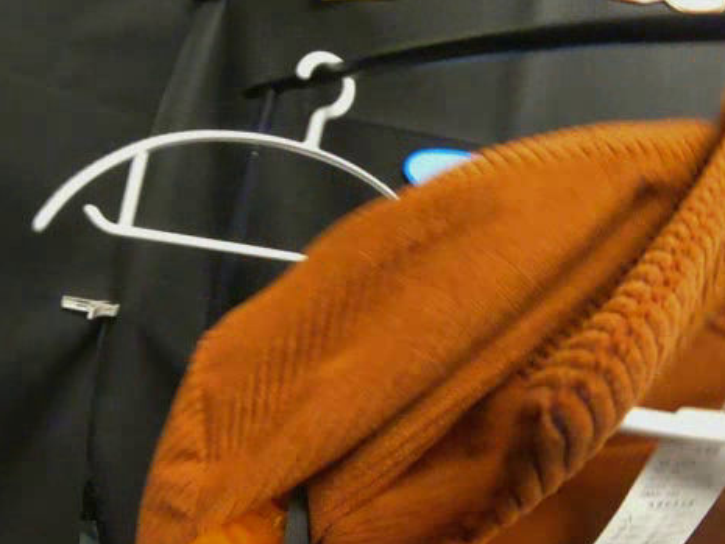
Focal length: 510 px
**What's the distance to the spot at (141,390) from the camera position? Tell me briefly.**
88.4 centimetres or so.

**So how far away from us is the spot at (693,268) in this picture? Tell me briefly.**
Its depth is about 8.3 centimetres.

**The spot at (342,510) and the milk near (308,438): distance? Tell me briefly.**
I can't find the milk in this picture.

**Give the pixel coordinates of the rust-orange ribbed sweater.**
(477,343)

